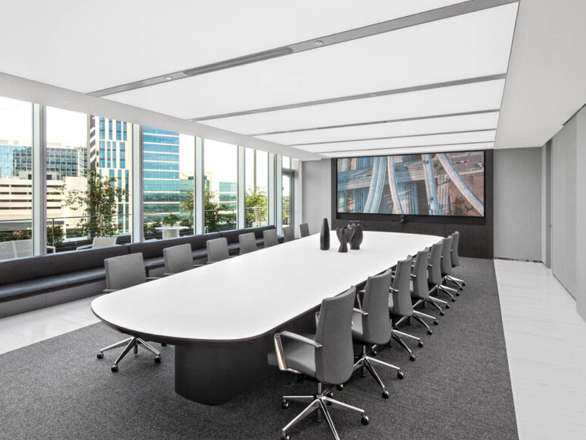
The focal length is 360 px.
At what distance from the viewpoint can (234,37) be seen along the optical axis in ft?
9.47

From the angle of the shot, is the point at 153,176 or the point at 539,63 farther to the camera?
the point at 153,176

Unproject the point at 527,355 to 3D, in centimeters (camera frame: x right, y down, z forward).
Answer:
(240, 138, 371)

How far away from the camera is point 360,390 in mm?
3045

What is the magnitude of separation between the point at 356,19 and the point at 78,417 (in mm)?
3498

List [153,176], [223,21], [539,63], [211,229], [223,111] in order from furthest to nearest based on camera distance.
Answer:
[211,229] > [153,176] > [223,111] > [539,63] > [223,21]

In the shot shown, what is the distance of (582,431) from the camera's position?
8.29 ft

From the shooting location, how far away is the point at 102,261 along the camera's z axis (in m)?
6.22

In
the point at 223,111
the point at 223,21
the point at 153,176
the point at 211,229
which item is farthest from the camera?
the point at 211,229

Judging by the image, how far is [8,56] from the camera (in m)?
3.43

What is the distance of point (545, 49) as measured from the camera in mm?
2934

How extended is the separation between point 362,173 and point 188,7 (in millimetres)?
9382

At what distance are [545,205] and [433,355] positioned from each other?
250 inches

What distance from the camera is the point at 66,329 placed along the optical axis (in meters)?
4.39

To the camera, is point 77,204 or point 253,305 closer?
point 253,305

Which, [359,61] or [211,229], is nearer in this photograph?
[359,61]

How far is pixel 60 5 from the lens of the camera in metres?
2.42

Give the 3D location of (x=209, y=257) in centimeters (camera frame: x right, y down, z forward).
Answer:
(-125, 56, 544)

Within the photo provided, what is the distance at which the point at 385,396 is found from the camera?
115 inches

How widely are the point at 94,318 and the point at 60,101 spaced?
2885 mm

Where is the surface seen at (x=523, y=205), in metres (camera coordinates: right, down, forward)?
(5.77, -0.38, 8.96)

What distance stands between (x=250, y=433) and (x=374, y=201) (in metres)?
9.31

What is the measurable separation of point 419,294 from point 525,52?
8.75 ft
